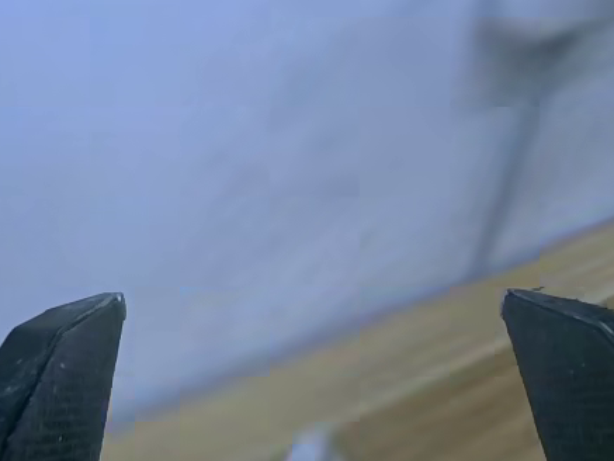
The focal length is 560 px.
1. pixel [351, 280] or pixel [302, 191] nearer to camera
Pixel [302, 191]
2. Camera distance of pixel [236, 111]? Round it.
About 11 in
3. please estimate depth for pixel [322, 318]
Round it.
About 16 in
4. Need the farther of pixel [530, 364] and pixel [287, 86] from the camera.
Pixel [287, 86]
5. How far back from the lens is pixel [453, 52]? Round it.
About 13 in
